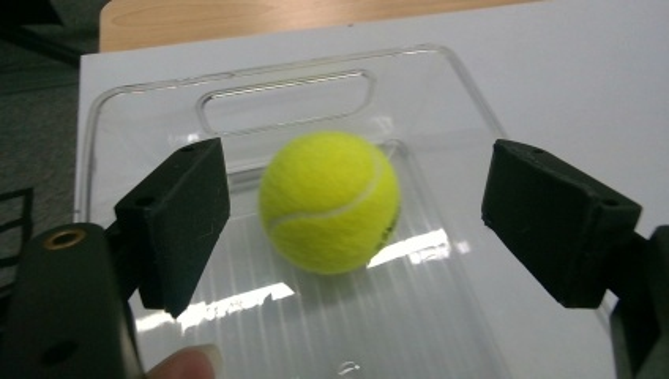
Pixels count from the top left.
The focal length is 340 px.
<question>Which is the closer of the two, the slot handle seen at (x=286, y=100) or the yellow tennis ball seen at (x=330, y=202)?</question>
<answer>the yellow tennis ball</answer>
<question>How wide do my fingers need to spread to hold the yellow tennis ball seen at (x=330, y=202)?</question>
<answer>around 6.0 centimeters</answer>
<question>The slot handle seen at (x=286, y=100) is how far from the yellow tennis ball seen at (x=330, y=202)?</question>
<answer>around 12.8 centimeters</answer>
